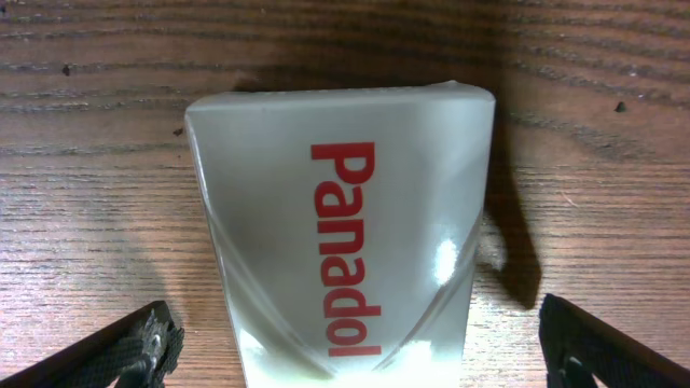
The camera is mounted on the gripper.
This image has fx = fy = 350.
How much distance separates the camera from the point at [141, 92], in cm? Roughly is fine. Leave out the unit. 8
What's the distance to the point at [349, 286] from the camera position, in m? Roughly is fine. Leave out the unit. 0.07
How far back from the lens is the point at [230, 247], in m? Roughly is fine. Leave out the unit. 0.07
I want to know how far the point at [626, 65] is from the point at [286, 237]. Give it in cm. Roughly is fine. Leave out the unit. 9
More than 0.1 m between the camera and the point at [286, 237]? nope
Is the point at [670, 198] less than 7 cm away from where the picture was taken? nope
